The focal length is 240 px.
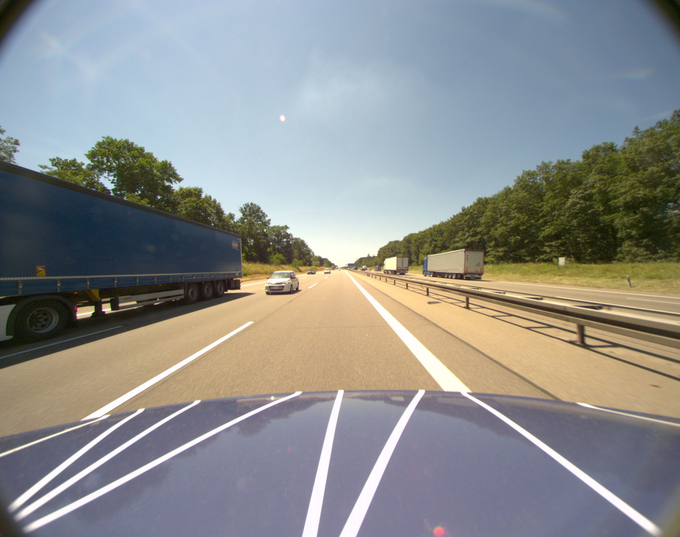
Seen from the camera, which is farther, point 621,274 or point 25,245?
point 621,274

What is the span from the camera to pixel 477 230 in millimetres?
63474

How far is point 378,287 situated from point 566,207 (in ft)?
137

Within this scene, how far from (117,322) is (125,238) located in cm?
296

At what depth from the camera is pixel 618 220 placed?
1238 inches

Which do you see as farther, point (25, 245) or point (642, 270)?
point (642, 270)

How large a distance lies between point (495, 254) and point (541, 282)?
222 inches

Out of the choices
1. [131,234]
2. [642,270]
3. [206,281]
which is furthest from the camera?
[642,270]

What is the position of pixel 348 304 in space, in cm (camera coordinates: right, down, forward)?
(34, 148, 1081)

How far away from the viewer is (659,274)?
61.6 feet

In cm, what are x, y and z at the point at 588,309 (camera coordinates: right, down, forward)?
(959, 147, 929)

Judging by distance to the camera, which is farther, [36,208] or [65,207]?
[65,207]

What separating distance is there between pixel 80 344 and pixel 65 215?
10.9 feet

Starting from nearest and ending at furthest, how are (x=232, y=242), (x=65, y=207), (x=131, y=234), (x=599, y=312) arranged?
(x=65, y=207), (x=131, y=234), (x=599, y=312), (x=232, y=242)

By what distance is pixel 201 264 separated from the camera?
12.0m

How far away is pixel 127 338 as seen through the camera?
20.4ft

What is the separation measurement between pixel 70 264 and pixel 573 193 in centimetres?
5619

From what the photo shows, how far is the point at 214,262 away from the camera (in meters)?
13.3

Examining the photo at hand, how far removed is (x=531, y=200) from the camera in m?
49.9

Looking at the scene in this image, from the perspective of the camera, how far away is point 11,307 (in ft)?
18.1

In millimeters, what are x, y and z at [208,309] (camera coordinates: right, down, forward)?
(-5759, 1670, 10357)

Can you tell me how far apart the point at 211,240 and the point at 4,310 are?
800 centimetres

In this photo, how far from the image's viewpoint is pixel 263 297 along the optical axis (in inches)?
557
